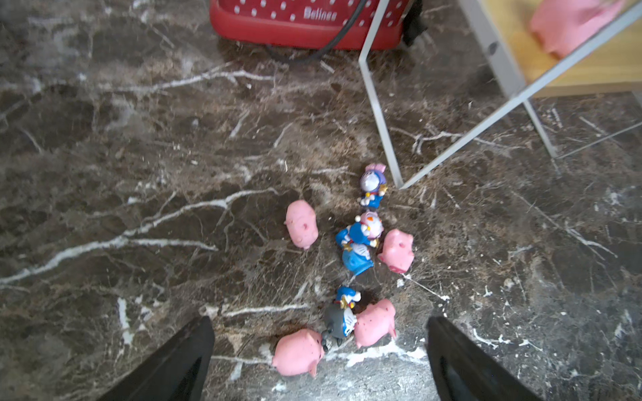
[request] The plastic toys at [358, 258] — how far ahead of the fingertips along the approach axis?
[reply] The plastic toys at [358, 258]: 11.6 centimetres.
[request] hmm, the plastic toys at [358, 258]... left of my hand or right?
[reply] Right.
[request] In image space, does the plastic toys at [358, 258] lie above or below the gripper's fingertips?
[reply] In the frame, the plastic toys at [358, 258] is above the gripper's fingertips.
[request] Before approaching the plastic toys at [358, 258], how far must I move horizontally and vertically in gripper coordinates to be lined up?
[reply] Move 4.0 centimetres to the right and 6.4 centimetres down.
